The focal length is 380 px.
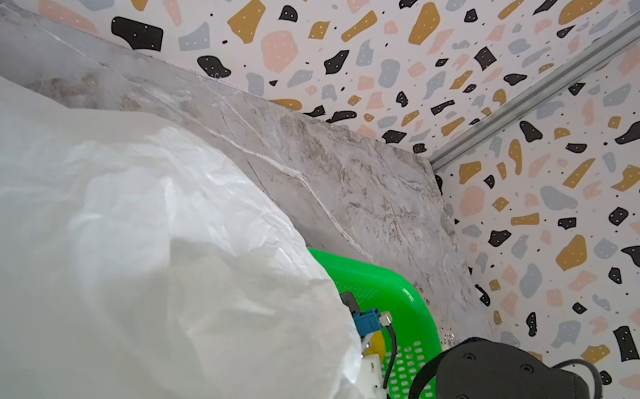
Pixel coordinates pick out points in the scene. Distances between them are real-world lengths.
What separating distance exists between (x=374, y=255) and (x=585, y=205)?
16.76 inches

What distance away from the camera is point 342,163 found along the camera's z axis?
2.069ft

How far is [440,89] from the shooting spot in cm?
71.9

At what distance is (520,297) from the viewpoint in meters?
0.78

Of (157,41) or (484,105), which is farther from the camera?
(484,105)

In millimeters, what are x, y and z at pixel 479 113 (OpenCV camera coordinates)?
(313, -153, 818)

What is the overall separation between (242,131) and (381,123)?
0.33 metres

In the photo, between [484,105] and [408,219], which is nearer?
[408,219]

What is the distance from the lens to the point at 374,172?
0.69 m

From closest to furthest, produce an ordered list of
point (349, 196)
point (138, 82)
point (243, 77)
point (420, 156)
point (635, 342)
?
point (138, 82) → point (243, 77) → point (349, 196) → point (635, 342) → point (420, 156)

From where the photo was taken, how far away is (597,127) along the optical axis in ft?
2.42

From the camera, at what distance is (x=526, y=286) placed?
771 mm

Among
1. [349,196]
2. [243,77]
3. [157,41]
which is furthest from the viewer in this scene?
[349,196]

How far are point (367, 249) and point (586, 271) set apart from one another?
17.01 inches

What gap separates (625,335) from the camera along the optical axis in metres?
0.67

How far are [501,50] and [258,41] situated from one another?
0.41 meters

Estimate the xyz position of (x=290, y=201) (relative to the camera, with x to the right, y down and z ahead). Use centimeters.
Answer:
(-4.1, 0.5, 50.5)

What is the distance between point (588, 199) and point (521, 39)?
0.961 feet

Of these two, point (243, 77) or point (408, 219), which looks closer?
point (243, 77)

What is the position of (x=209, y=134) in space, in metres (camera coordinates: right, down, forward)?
(-0.134, -0.070, 0.459)

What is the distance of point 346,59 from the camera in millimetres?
591

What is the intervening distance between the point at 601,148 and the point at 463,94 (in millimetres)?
250

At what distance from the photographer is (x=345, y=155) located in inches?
25.55
